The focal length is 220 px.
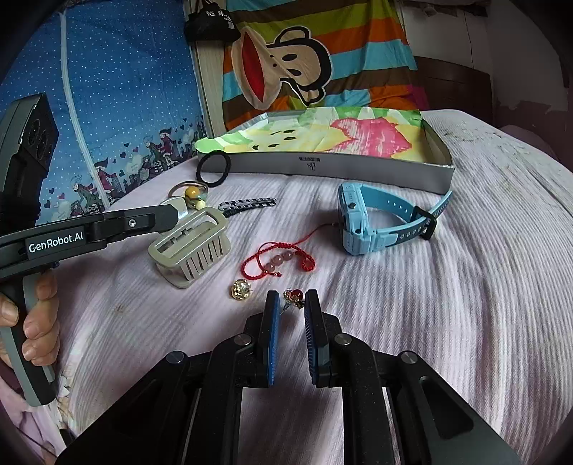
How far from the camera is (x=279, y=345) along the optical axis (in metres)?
0.117

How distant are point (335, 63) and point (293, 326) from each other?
1.568m

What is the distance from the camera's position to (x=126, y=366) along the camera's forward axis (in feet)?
0.304

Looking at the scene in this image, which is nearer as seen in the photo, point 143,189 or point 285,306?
point 285,306

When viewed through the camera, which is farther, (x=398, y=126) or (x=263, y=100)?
(x=263, y=100)

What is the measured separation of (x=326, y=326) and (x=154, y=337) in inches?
4.31

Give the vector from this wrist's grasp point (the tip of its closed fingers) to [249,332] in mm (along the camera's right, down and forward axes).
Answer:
(-18, 2, -42)

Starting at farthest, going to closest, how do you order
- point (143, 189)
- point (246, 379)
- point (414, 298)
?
point (143, 189), point (414, 298), point (246, 379)

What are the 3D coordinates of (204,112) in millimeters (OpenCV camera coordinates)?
(-517, -803, 1129)

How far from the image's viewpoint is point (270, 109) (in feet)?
3.779

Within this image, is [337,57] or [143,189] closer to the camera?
[143,189]

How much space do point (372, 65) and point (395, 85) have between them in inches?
7.50

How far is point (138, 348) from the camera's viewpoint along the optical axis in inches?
4.06

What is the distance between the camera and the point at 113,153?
0.620m

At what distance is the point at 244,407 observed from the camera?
0.292 feet

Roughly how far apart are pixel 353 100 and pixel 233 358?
136.7 cm

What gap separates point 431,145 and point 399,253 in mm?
254

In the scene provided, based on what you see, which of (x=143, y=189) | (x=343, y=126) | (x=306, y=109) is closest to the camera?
(x=143, y=189)

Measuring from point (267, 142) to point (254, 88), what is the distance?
112.6 cm

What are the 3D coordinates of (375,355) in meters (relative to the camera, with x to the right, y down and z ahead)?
(0.034, 0.044, 0.071)

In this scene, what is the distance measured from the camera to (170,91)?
794mm

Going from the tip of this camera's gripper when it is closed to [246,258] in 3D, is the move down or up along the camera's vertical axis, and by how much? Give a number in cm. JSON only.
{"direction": "up", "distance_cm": 2.3}

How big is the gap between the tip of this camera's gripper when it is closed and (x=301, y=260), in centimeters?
4.2

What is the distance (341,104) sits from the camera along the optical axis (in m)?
1.068

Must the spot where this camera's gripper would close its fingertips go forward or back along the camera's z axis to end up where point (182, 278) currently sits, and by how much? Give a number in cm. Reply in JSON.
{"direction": "forward", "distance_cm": 2.0}

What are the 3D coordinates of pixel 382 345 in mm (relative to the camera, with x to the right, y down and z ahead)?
(52, 57, 103)

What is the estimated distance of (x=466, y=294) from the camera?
0.333 ft
